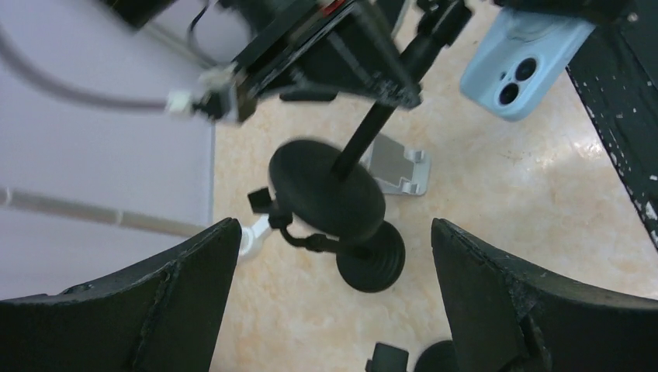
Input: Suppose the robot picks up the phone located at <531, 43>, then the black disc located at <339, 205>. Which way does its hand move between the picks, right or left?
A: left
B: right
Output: A: left
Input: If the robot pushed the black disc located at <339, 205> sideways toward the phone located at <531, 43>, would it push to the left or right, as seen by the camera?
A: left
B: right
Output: B: right
